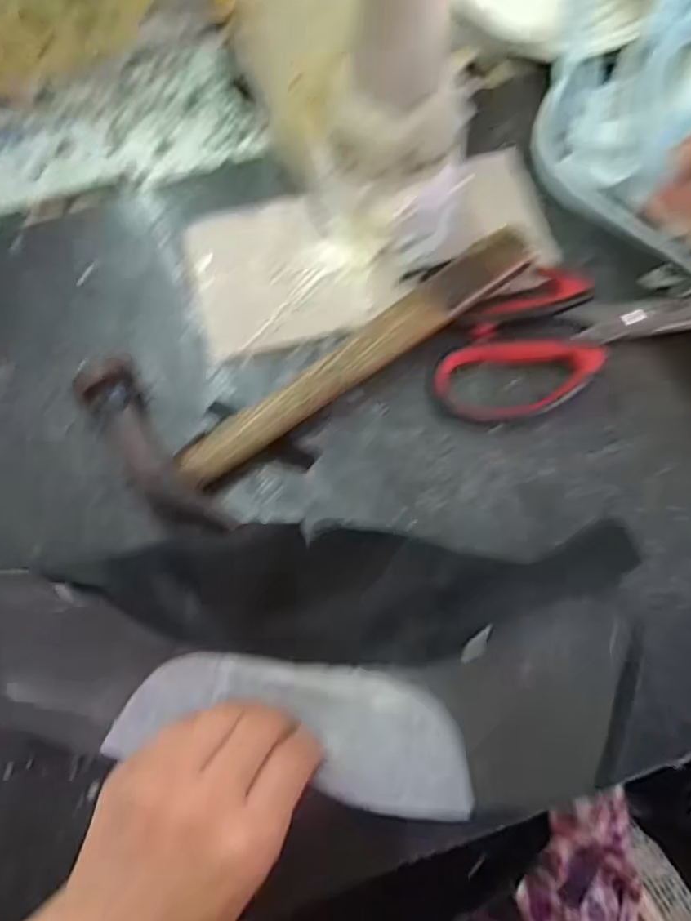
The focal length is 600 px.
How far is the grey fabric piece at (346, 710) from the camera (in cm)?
27.4
